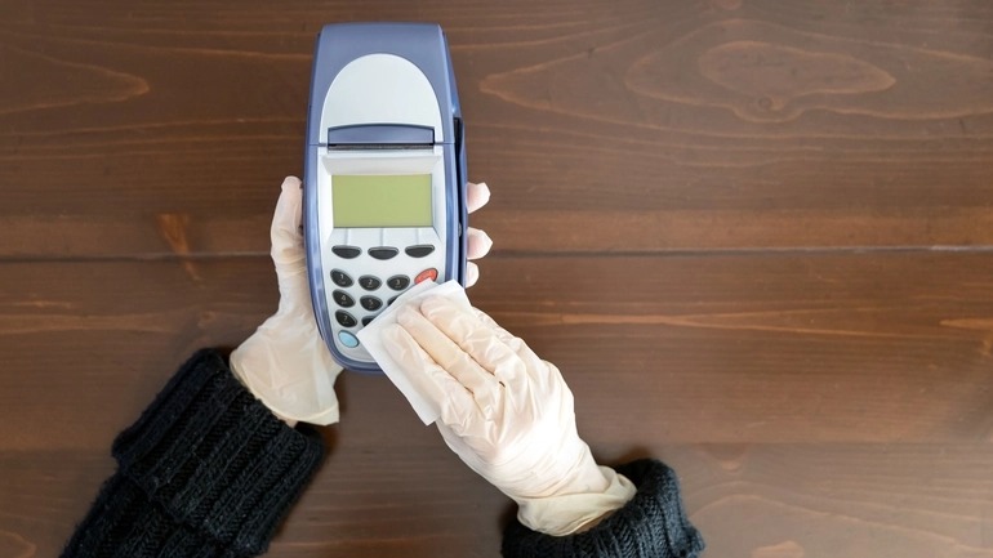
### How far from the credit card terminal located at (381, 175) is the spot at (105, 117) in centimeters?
22.8

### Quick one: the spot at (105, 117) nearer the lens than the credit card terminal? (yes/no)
No

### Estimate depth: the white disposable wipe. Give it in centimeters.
68.3

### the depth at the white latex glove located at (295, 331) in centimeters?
76.0

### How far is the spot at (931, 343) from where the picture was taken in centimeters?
78.6

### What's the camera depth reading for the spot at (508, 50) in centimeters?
78.6

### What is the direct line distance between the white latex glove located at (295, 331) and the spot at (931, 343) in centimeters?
41.4

